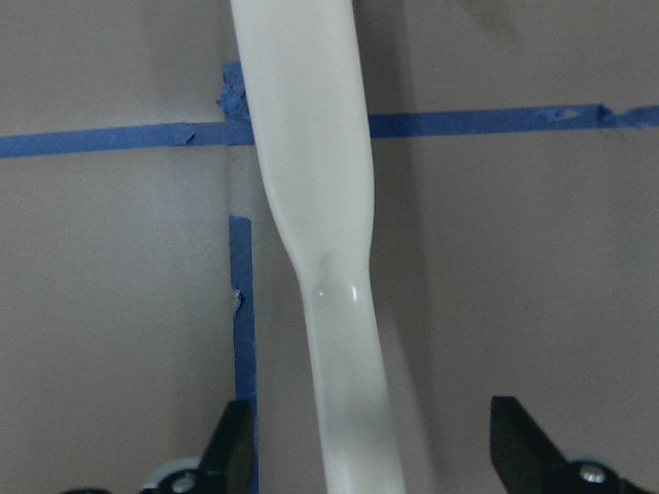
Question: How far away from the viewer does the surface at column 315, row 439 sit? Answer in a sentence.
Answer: The picture puts the surface at column 315, row 439 at a depth of 0.221 m.

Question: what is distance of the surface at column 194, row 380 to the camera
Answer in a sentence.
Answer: The camera sees the surface at column 194, row 380 at a depth of 0.224 m.

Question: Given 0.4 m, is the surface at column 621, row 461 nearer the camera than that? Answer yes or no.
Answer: Yes.

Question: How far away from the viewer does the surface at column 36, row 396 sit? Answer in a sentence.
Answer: Relative to the camera, the surface at column 36, row 396 sits at a depth of 0.233 m.

